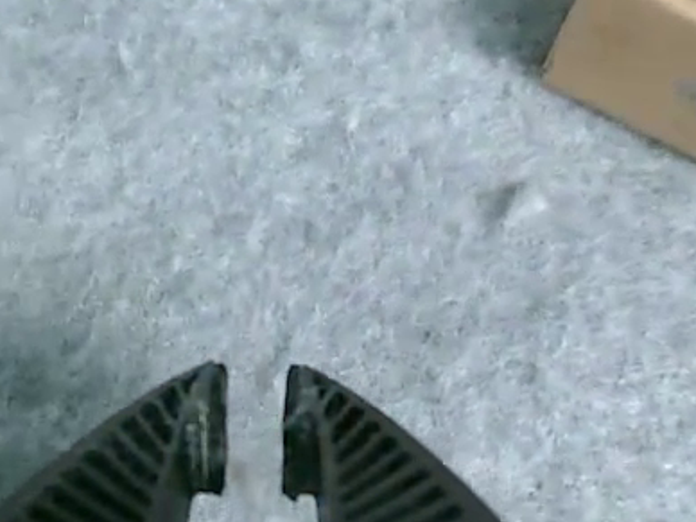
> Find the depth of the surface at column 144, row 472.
I'd estimate 10.3 cm.
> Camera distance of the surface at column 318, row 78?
Around 24.0 cm.
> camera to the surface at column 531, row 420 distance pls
Roughly 20.9 cm from the viewpoint.
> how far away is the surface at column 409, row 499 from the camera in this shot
Roughly 10.0 cm from the viewpoint.
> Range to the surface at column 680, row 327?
Estimated at 21.7 cm.
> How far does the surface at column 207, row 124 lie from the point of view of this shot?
About 23.6 cm from the camera.
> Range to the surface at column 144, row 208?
I'd say 22.7 cm.
